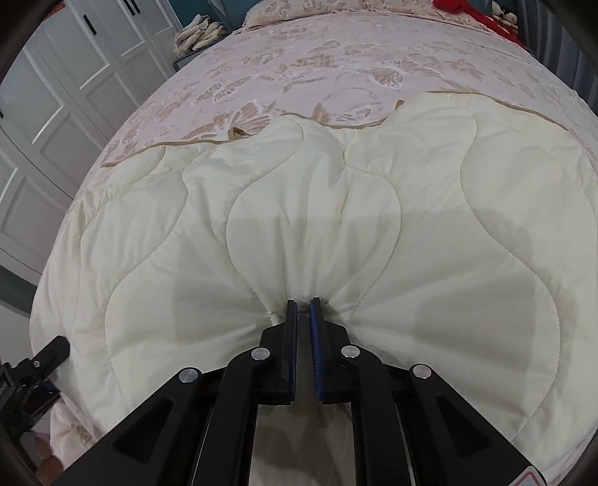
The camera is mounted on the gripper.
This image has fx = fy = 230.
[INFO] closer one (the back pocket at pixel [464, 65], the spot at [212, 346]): no back pocket in view
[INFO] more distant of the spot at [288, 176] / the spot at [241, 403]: the spot at [288, 176]
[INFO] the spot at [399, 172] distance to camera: 138 millimetres
